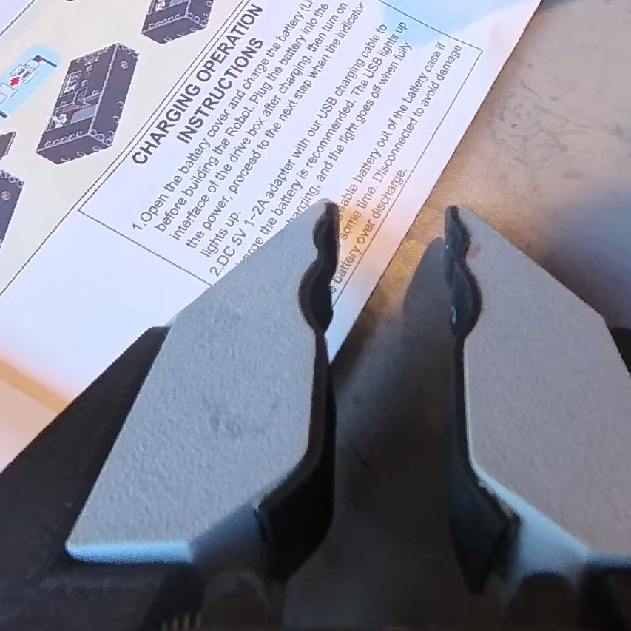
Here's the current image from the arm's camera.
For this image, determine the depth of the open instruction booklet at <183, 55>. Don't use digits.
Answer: Seventeen centimetres
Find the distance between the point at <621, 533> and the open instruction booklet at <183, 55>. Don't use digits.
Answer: Sixteen centimetres
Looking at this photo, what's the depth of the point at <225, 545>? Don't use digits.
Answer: Seven centimetres
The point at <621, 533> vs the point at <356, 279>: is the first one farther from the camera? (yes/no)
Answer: No
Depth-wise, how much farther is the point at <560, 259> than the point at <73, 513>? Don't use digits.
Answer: Eight centimetres
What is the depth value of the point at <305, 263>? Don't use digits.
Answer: Eleven centimetres
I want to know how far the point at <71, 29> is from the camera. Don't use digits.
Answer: Seventeen centimetres
